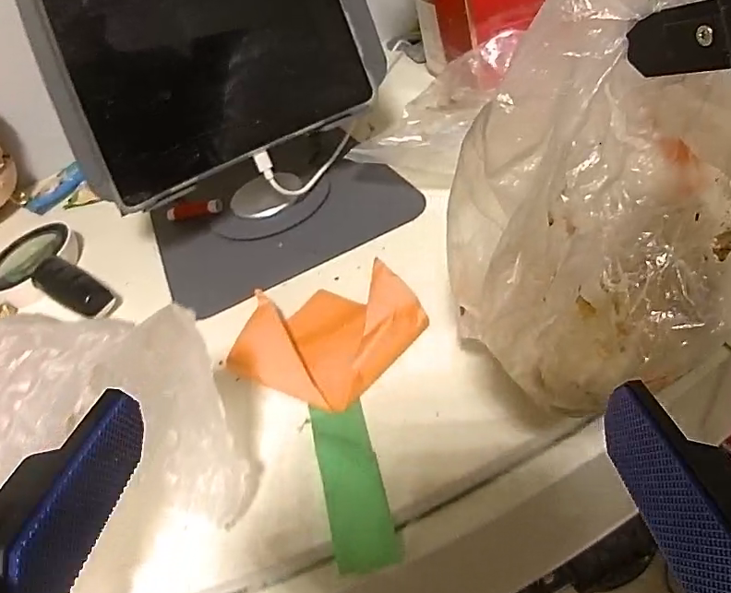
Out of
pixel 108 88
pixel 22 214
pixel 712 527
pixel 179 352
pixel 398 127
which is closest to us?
pixel 712 527

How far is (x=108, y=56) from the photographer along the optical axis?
343 mm

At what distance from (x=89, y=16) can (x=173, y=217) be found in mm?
201

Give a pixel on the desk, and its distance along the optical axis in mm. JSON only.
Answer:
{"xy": [470, 427], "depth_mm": 285}

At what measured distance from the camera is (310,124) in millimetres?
417

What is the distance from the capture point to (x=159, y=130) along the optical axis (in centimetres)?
37.4

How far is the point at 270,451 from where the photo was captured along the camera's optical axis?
0.984 ft

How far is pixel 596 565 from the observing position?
0.692 metres

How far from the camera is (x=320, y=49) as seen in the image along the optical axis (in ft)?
1.314

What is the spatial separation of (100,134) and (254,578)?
30.3cm

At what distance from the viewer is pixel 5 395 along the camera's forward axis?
0.212 metres

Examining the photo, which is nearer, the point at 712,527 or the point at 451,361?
the point at 712,527

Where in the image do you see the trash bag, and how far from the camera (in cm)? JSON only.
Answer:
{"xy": [617, 224], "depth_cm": 17.1}

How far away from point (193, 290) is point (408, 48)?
0.463 metres

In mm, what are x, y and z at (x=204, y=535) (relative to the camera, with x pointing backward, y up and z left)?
(-267, -125, 82)

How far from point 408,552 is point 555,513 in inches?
3.79

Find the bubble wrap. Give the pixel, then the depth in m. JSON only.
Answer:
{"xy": [54, 399], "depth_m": 0.206}

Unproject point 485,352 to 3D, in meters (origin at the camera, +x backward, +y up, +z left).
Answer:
(-0.318, -0.033, -0.068)

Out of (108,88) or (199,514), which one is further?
(108,88)

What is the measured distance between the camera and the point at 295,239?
432 millimetres
